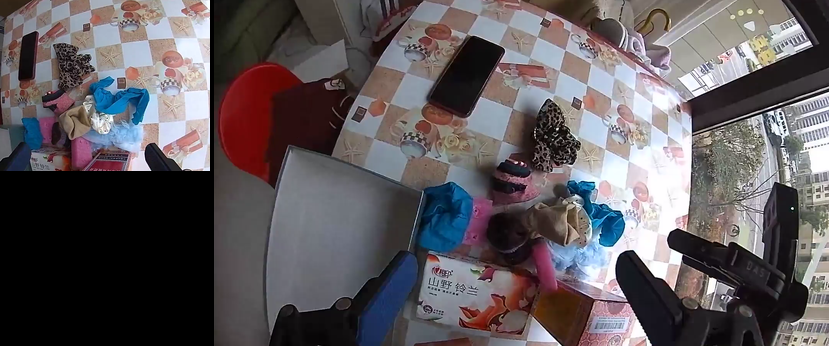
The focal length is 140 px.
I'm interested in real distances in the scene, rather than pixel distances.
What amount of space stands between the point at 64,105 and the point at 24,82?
0.199 metres

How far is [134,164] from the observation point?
11.19 inches

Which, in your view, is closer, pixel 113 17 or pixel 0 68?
pixel 113 17

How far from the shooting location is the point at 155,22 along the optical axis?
0.306 m

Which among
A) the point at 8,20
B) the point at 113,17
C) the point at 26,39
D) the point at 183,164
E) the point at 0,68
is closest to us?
the point at 183,164

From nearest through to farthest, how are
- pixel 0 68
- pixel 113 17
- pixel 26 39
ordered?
pixel 113 17 < pixel 26 39 < pixel 0 68

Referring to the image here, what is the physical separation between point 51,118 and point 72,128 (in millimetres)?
122

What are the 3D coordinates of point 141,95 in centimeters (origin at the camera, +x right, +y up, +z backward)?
(7.4, -1.9, -27.3)

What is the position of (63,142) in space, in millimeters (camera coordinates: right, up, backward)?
(-93, -131, -285)

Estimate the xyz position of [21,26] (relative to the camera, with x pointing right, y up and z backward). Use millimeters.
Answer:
(-309, 244, -424)

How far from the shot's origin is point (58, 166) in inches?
10.26

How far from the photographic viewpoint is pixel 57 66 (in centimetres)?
36.3

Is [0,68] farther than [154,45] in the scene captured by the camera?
Yes

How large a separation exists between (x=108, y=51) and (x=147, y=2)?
184mm

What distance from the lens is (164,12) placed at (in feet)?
0.987

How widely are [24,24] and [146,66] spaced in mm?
448

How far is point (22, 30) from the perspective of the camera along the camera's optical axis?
1.380 feet

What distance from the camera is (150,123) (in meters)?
0.288

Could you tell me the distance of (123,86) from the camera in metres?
0.312

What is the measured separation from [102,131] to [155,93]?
145 millimetres

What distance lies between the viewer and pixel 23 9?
424 mm

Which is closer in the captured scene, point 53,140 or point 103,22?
point 53,140

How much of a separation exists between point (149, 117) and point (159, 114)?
24 millimetres
